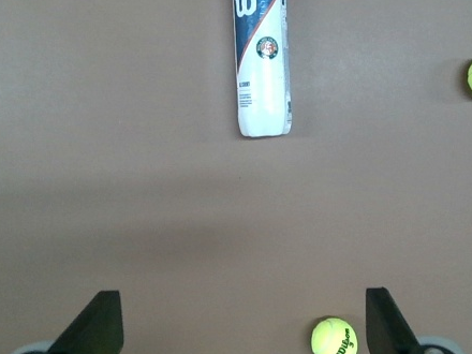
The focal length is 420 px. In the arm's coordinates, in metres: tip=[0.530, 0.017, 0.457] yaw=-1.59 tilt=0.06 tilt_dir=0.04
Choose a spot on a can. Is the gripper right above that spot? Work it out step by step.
Can: at (261, 25)
Where the gripper would land: (262, 165)
Error right in the picture ≈ 0.002 m
Error up in the picture ≈ 0.192 m
Picture right, in the arm's axes = (cos(yaw), sin(yaw)) = (cos(-1.59), sin(-1.59)) = (-0.019, -1.000)
Picture up, in the arm's axes = (-sin(yaw), cos(yaw)) = (1.000, -0.019)
Move = error right × picture right + error up × picture up = 0.002 × (-0.019, -1.000) + 0.192 × (1.000, -0.019) = (0.192, -0.006) m
Target = tip + move = (0.530, 0.017) + (0.192, -0.006) = (0.722, 0.011) m
Distance to move = √(0.192² + (-0.006)²) = 0.192 m
Lined up (within 0.02 m)? 0.192 ≥ 0.02, so no
